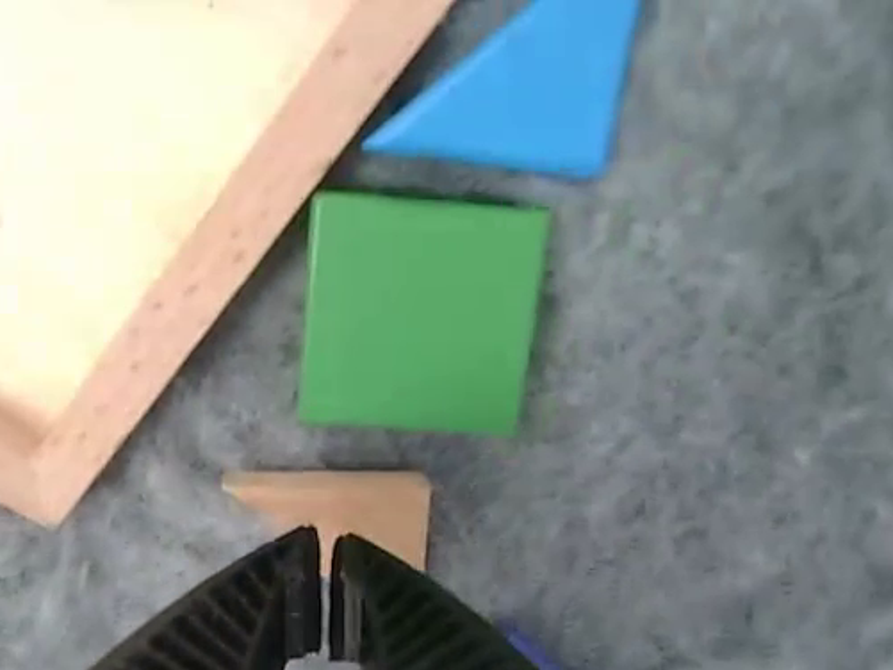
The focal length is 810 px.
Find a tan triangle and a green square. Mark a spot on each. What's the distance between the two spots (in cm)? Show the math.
Tan triangle: at (378, 506), depth: about 13.8 cm
Green square: at (425, 285), depth: about 12.3 cm
Difference across the image: about 3.6 cm
Depth difference = 13.8 - 12.3 = 1.5 cm
Total distance = sqrt(difference across the image^2 + depth difference^2) = sqrt(3.6^2 + 1.5^2) = 3.9 cm
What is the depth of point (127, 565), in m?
0.147
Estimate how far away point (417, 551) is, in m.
0.141
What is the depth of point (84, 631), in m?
0.151
